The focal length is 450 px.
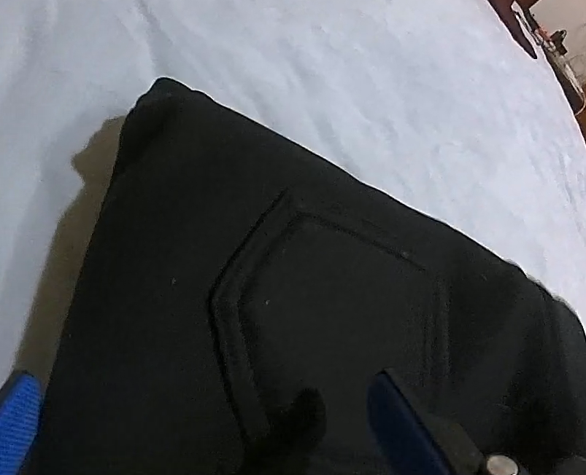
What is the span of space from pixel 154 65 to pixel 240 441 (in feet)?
0.664

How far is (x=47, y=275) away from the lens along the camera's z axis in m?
0.153

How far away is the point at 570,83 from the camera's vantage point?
158.3cm

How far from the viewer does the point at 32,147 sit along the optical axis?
169mm

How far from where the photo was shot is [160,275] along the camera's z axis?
0.138m

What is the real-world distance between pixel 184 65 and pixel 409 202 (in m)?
0.188

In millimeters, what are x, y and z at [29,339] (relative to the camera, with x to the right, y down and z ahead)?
(-93, 37, 138)

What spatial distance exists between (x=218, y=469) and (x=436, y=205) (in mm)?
291

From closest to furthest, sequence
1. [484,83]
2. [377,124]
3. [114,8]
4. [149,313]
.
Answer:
1. [149,313]
2. [114,8]
3. [377,124]
4. [484,83]

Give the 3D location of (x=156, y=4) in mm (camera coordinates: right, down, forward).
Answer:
(-83, -157, 260)

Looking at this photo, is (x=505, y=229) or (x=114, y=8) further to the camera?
(x=505, y=229)

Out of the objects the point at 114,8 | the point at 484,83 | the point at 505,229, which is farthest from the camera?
the point at 484,83

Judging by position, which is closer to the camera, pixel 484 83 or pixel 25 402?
pixel 25 402

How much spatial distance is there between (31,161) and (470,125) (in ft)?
1.561

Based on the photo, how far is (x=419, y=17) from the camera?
1.919ft

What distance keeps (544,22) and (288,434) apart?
84.37 inches

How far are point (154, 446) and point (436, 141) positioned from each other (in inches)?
15.13

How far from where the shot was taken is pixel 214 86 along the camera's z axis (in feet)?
0.840

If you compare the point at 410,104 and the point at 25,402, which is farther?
the point at 410,104

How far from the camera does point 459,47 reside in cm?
63.2

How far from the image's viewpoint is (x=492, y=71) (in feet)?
2.255

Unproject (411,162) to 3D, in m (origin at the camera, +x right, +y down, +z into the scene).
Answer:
(0.101, -0.063, 0.365)

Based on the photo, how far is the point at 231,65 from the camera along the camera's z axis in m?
0.274
